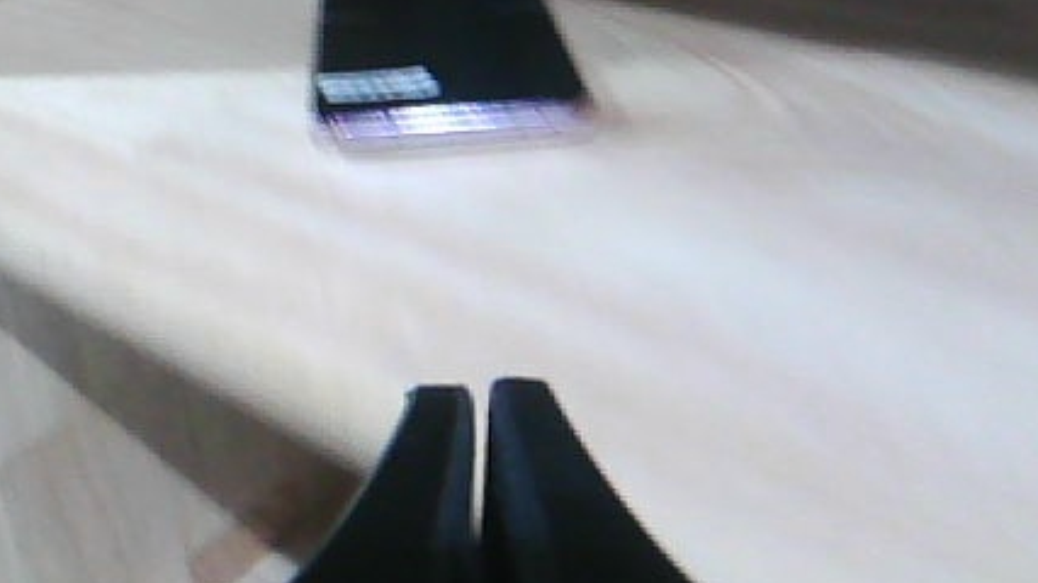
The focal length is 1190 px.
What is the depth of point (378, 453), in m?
0.23
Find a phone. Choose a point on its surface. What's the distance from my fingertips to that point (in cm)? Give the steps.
Where the fingertips would meet: pixel (476, 480), depth ~ 12.0 cm
Phone: pixel (472, 15), depth ~ 37.5 cm
Forward = object depth - fingertip depth = 37.5 - 12.0 = 25.5 cm
Right of the fingertips ~ -0.1 cm
Down from the fingertips ~ -8.2 cm
Straight-line distance = sqrt(forward**2 + right**2 + down**2) = sqrt(25.5**2 + (-0.1)**2 + (-8.2)**2) = 26.8 cm
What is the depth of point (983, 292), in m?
0.25
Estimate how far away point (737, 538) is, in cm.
19.5
